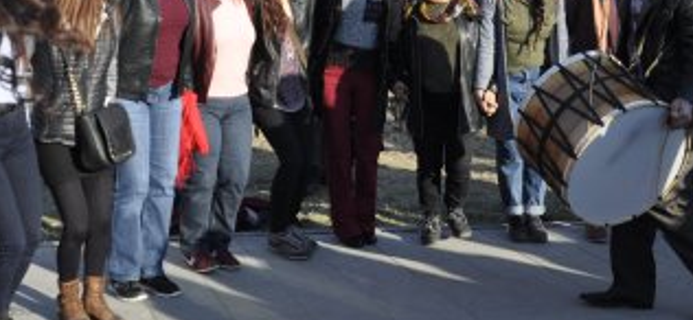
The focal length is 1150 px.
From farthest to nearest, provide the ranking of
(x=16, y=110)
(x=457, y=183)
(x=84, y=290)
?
(x=457, y=183) → (x=84, y=290) → (x=16, y=110)

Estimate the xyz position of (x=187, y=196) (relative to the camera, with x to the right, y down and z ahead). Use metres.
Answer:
(-0.82, 0.19, 5.97)

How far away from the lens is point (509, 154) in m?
6.84

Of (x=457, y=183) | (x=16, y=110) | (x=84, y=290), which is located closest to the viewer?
(x=16, y=110)

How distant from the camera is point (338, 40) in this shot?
21.1 feet

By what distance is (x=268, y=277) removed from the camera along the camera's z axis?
19.8 feet

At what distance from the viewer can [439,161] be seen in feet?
22.1

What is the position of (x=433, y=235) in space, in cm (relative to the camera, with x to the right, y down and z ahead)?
(49, 43, 666)

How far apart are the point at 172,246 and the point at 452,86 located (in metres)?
1.84

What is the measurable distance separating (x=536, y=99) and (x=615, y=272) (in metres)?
1.01

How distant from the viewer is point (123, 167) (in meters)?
5.28

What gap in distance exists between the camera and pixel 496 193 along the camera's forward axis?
26.4 feet

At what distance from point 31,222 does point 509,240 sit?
3.12 m

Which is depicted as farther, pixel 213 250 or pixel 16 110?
pixel 213 250

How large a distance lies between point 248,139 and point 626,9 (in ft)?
6.52

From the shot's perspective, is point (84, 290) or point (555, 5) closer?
point (84, 290)

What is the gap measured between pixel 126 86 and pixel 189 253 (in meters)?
1.26

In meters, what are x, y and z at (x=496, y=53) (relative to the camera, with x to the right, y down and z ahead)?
(0.86, -0.61, 6.66)

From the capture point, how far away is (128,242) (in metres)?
5.50

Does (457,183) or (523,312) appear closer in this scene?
(523,312)

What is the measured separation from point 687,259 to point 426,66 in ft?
6.09

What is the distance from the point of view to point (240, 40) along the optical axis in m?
5.75

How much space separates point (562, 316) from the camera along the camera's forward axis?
5.42m
